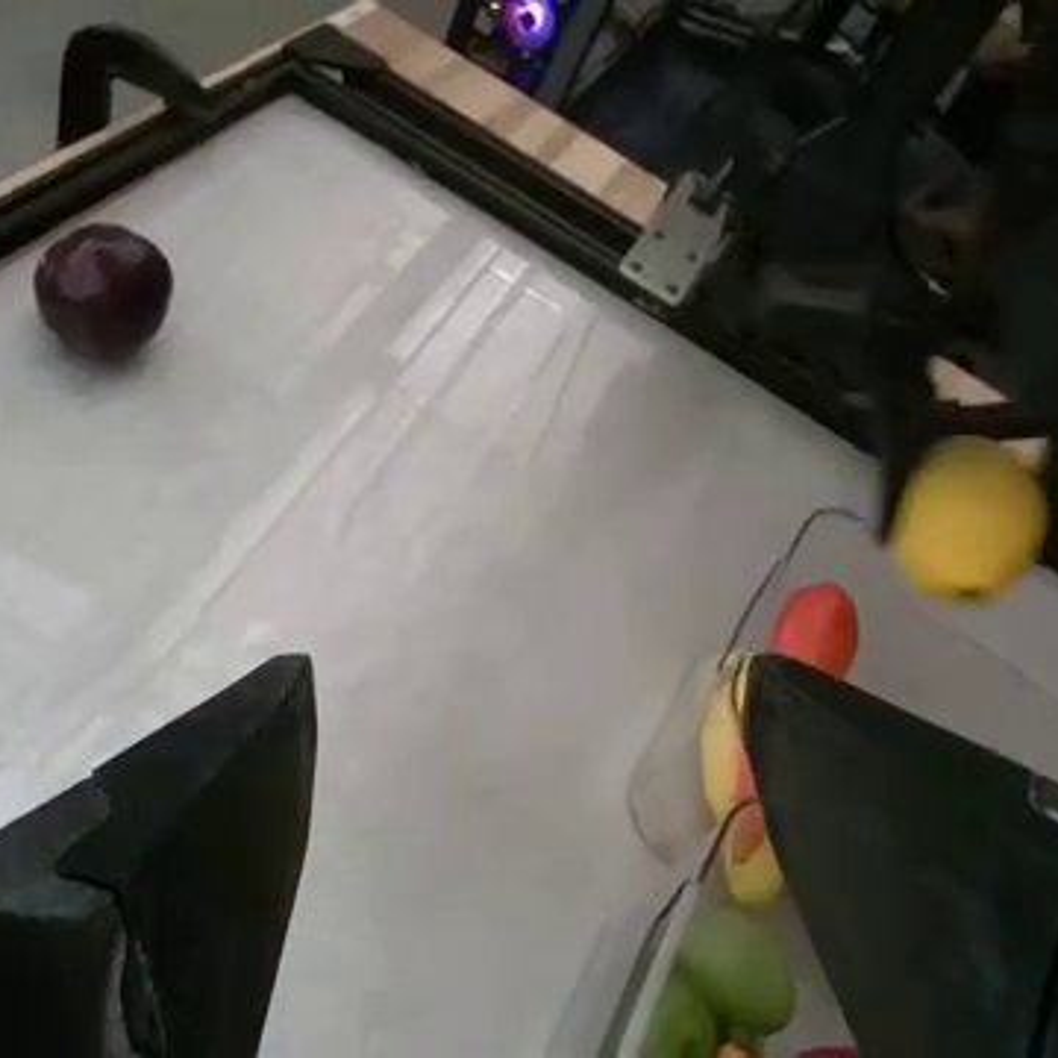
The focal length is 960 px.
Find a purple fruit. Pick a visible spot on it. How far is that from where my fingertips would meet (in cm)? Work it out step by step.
Where the fingertips would meet: pixel (532, 705), depth ~ 11.0 cm
Purple fruit: pixel (104, 277), depth ~ 46.6 cm
Forward = object depth - fingertip depth = 46.6 - 11.0 = 35.6 cm
Right of the fingertips ~ -17.7 cm
Down from the fingertips ~ -14.8 cm
Total distance = sqrt(forward**2 + right**2 + down**2) = sqrt(35.6**2 + (-17.7)**2 + (-14.8)**2) = 42.4 cm
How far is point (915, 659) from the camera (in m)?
0.580
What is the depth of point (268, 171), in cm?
63.9
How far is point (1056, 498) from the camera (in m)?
0.343
